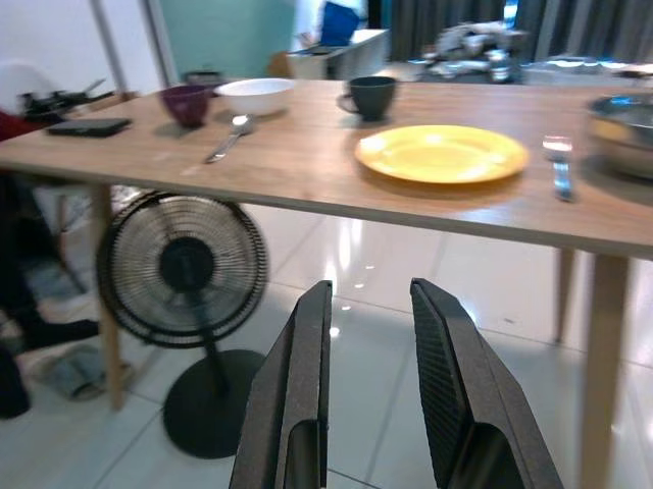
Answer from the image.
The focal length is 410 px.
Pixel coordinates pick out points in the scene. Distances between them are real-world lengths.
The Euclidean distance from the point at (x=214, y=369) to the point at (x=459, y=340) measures 96.6 centimetres.
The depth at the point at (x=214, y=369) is 95.5 centimetres.
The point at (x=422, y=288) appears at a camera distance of 9.9 centimetres.
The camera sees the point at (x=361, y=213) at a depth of 45.1 centimetres.
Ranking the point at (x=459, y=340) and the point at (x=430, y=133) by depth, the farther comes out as the point at (x=430, y=133).
